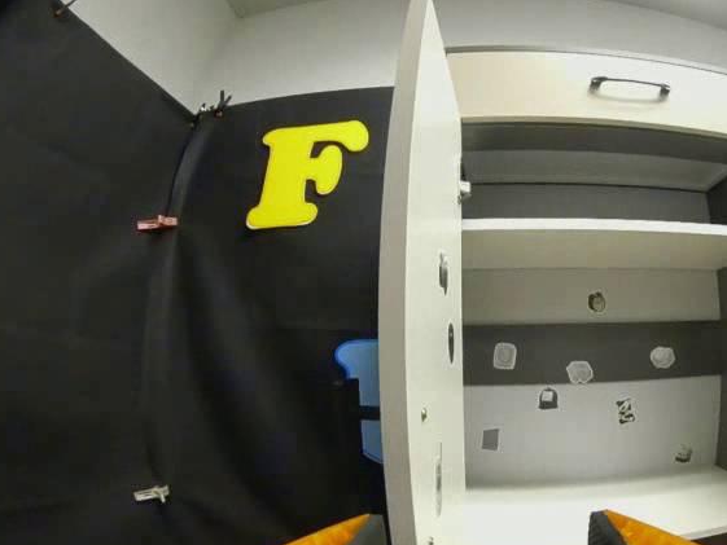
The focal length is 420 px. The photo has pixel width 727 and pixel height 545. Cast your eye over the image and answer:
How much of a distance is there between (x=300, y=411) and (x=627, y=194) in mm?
673

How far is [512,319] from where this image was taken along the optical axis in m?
0.530

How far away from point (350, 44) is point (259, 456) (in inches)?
41.74

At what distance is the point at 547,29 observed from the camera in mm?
888

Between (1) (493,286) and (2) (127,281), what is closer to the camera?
(1) (493,286)

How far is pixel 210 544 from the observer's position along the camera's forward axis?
0.716 metres

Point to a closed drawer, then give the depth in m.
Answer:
(613, 95), 0.353 m

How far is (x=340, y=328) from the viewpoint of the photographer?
0.706 metres

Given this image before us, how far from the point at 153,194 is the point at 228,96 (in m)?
0.336

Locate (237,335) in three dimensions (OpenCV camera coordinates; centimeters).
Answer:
(-24.6, 12.8, 76.6)

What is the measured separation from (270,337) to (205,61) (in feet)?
3.262

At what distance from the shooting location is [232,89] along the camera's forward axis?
976mm

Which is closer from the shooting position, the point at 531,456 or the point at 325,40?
the point at 531,456

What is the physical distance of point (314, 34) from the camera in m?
0.963

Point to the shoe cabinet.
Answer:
(607, 241)

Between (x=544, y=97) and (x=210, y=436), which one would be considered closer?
(x=544, y=97)

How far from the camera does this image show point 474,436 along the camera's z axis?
512mm

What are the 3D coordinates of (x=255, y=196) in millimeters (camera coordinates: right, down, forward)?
(-227, -179, 826)

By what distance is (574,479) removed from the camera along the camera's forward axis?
1.449 feet
